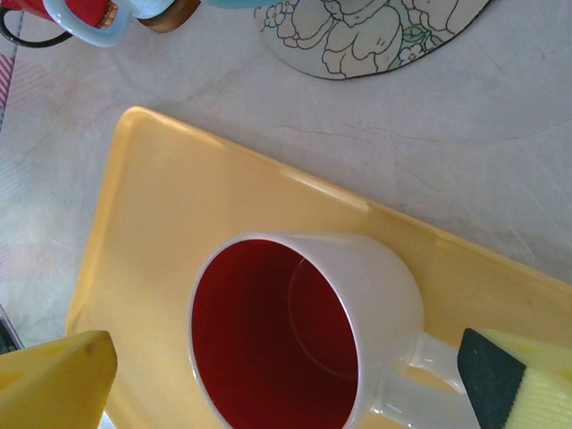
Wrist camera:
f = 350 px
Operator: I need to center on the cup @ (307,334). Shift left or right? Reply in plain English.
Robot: With the gripper as reference, the cup @ (307,334) sits to the right.
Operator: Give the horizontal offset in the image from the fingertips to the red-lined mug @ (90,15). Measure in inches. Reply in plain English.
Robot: The arm's lateral step to align the jaws with the red-lined mug @ (90,15) is 7.8 inches to the left.
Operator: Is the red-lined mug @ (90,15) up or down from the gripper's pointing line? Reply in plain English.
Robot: In the gripper's own frame, the vertical direction toward the red-lined mug @ (90,15) is up.
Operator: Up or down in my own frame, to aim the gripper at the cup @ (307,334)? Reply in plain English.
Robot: In gripper coordinates, the vertical direction toward the cup @ (307,334) is down.
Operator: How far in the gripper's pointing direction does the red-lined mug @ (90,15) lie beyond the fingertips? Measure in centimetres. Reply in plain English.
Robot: For the fingertips to be even with the red-lined mug @ (90,15), the arm must advance 33.8 centimetres.
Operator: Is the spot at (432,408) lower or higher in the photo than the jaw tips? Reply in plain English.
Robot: In the photo, the spot at (432,408) appears lower than the jaw tips.
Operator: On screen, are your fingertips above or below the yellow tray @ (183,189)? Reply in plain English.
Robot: The fingertips appear below the yellow tray @ (183,189) in the shot.
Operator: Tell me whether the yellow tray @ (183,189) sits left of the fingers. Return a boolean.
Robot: True
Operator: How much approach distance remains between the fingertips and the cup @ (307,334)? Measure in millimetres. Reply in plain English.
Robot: The fingertips would draw level with the cup @ (307,334) after a forward move of 85 millimetres.
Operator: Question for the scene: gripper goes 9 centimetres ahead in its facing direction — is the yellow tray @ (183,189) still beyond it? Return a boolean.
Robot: True
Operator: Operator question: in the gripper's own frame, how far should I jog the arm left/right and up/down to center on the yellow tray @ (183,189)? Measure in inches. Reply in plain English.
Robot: In gripper coordinates, pointing the fingers straight at the yellow tray @ (183,189) calls for a shift of 3.3 inches to the left and 1.4 inches down.
